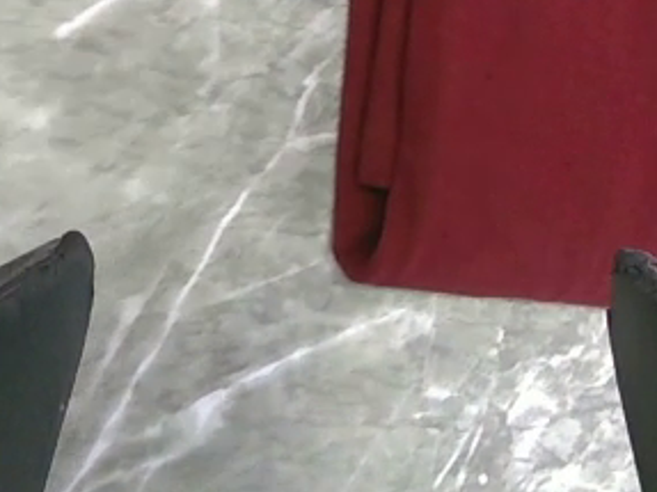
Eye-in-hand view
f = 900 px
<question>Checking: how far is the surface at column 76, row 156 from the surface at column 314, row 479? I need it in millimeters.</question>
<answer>Roughly 140 millimeters</answer>
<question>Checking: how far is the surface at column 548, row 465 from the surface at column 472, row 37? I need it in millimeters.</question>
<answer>Roughly 180 millimeters</answer>
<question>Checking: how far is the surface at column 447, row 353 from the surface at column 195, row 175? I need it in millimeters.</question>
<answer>Roughly 122 millimeters</answer>
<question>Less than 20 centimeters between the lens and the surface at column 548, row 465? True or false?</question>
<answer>False</answer>
